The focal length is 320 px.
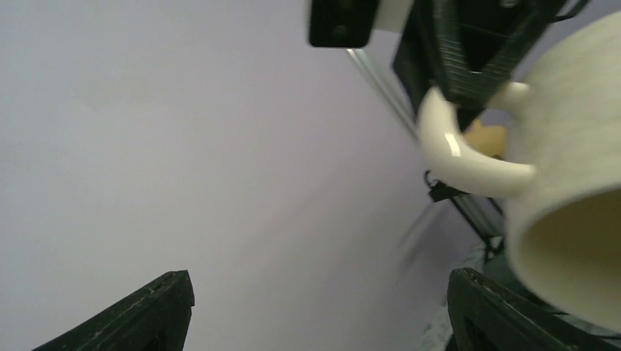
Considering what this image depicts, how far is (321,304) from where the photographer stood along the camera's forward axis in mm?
557

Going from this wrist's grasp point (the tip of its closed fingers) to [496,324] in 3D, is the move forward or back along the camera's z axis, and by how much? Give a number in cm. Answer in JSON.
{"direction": "back", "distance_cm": 2.7}

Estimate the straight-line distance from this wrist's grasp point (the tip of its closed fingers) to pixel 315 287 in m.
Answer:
0.49

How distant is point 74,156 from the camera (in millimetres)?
451

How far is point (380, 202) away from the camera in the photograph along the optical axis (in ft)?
2.30

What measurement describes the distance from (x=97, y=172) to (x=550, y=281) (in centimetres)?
53.0

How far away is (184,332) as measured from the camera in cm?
9.0

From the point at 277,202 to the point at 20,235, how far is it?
0.36 metres

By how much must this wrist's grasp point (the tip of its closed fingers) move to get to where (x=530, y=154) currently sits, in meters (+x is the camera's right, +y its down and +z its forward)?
(0.081, -0.042, 0.024)

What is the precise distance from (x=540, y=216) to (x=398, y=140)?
71.6 centimetres

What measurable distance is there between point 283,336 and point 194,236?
0.21 m

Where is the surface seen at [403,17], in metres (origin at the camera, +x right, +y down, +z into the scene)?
(0.058, -0.100, 0.199)

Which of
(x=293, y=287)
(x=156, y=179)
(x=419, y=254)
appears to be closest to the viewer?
(x=156, y=179)

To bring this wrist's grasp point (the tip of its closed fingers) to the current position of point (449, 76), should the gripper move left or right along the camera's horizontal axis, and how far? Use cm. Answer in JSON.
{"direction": "right", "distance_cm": 5.5}

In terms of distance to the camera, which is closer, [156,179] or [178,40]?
[156,179]

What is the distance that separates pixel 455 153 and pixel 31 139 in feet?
1.77

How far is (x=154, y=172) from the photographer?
0.49m

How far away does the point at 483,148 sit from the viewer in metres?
0.51

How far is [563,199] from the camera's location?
9.4cm

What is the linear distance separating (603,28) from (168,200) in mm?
510

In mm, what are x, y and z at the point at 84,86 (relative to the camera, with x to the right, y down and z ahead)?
(-352, -137, 486)

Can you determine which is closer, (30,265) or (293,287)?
(30,265)

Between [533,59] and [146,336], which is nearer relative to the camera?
[146,336]

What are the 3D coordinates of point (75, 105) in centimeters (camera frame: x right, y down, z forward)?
(-35.6, -10.4, 47.1)

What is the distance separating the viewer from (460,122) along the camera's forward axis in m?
0.15

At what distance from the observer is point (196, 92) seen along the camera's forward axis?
22.64 inches

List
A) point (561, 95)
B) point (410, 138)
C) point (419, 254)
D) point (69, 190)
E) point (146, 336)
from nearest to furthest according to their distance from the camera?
point (146, 336)
point (561, 95)
point (69, 190)
point (419, 254)
point (410, 138)
